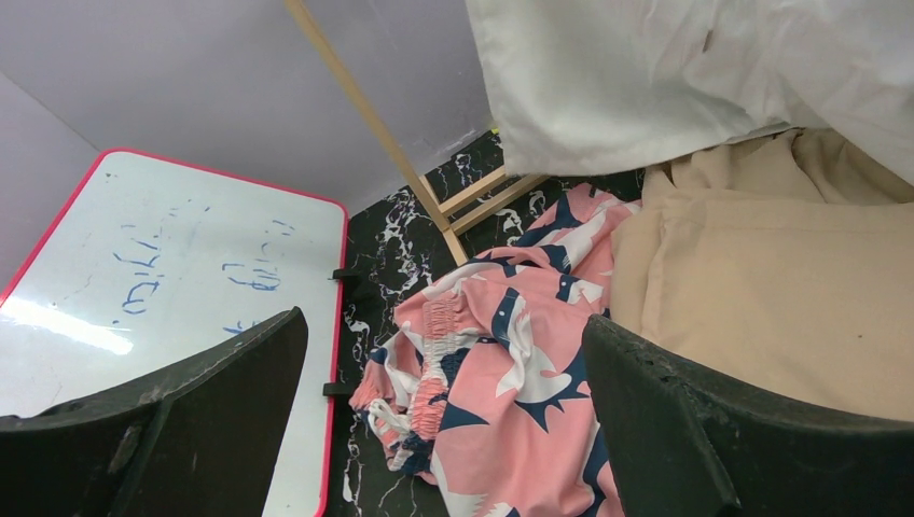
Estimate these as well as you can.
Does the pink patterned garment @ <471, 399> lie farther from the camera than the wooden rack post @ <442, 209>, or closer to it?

closer

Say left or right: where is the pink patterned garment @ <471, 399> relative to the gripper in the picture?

right

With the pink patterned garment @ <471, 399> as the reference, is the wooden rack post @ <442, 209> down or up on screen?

up

